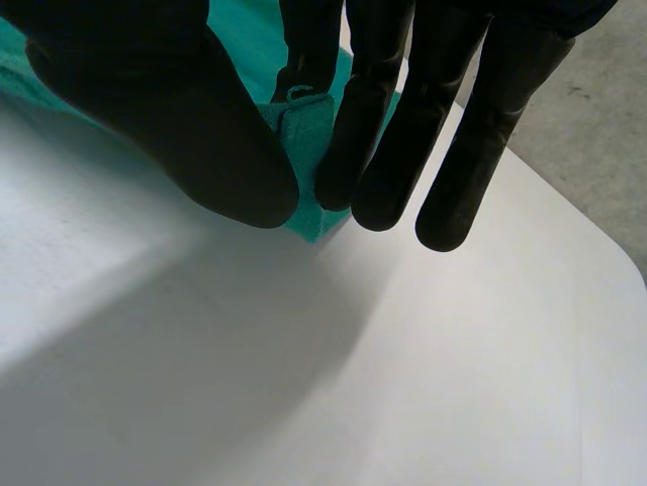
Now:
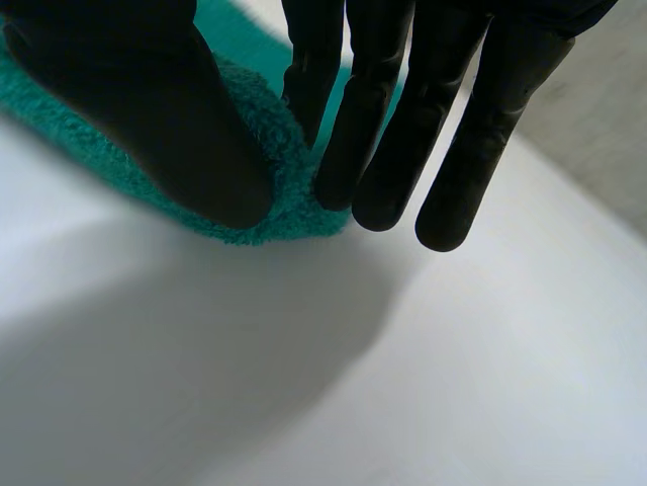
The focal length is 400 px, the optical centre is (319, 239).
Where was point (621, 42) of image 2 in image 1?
out of view
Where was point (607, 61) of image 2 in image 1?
out of view
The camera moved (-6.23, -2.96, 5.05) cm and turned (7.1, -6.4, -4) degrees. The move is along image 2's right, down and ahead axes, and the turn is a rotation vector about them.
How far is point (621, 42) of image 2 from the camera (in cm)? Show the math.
Match in image 1: out of view, so can't triangulate
Estimated depth ~ 47.3 cm
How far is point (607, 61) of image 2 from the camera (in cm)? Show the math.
Match in image 1: out of view, so can't triangulate
Estimated depth ~ 48.5 cm
